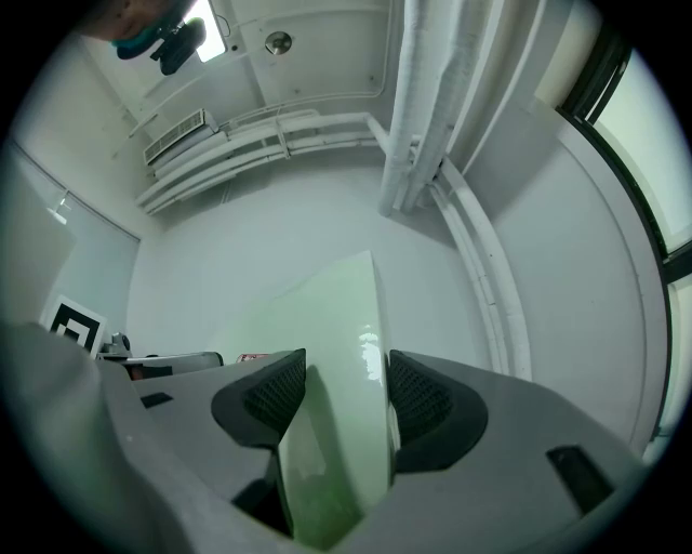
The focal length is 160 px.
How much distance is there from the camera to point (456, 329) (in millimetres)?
986

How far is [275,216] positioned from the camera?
1357 millimetres

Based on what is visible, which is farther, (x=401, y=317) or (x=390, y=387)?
(x=401, y=317)

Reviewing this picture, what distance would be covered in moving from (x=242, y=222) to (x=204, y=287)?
0.700m

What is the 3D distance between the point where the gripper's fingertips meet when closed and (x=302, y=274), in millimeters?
1113

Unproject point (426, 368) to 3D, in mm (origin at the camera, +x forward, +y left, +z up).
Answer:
(63, -36, -42)

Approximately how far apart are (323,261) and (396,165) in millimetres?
800

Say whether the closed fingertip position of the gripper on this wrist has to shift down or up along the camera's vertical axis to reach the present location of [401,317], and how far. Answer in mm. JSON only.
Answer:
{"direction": "down", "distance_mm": 226}

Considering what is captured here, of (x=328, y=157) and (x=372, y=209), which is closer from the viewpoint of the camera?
(x=372, y=209)

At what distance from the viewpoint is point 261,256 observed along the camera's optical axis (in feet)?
4.064

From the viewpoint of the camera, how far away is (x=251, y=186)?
1.531m

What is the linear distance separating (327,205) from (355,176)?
0.444 meters

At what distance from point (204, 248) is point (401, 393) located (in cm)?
194.2

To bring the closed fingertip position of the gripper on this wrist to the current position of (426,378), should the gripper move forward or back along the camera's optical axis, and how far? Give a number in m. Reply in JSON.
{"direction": "back", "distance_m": 0.048}

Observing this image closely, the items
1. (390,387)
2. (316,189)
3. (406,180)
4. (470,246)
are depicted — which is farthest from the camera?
(316,189)

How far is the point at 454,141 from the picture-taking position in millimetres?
721

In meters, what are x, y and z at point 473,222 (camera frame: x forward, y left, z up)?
(0.712, -0.670, 0.284)

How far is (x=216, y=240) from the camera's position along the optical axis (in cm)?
133.5

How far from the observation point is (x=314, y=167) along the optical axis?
153.9cm

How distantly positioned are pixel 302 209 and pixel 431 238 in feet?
3.700

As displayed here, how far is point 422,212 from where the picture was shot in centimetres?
128.5

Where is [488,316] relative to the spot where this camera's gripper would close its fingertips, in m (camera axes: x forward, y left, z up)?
(0.598, -0.774, -0.166)

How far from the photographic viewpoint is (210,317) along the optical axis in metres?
1.110

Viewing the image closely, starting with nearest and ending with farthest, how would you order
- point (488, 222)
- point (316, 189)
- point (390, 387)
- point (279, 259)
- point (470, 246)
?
1. point (390, 387)
2. point (488, 222)
3. point (470, 246)
4. point (279, 259)
5. point (316, 189)

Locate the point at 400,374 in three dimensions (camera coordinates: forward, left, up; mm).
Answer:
(78, -29, -54)

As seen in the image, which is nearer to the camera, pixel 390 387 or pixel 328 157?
pixel 390 387

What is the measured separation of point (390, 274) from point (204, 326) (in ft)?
5.163
